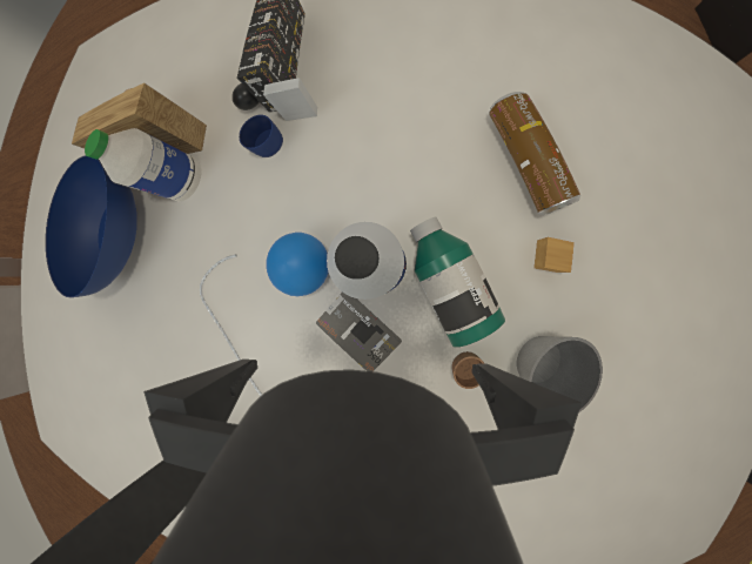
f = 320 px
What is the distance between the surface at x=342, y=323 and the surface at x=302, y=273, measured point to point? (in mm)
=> approximately 86 mm
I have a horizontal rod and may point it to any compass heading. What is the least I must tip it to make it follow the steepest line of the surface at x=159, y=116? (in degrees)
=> approximately 90°
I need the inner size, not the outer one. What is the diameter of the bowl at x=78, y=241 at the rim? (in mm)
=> approximately 205 mm
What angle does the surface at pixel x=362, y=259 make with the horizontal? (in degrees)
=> approximately 0°
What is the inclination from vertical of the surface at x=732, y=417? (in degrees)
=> approximately 90°
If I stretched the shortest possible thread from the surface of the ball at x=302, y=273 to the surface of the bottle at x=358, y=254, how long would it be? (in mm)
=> approximately 14 mm
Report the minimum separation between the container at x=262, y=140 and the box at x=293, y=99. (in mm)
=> approximately 13 mm
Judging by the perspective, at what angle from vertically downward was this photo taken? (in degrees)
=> approximately 7°
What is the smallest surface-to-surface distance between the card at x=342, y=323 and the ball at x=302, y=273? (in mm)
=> approximately 26 mm
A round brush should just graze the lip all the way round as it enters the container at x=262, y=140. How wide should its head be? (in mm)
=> approximately 42 mm
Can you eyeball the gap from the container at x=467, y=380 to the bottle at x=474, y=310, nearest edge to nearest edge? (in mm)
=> approximately 18 mm
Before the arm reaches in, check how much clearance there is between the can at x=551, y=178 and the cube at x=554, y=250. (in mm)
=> approximately 24 mm
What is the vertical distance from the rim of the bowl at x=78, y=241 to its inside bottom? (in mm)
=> approximately 94 mm
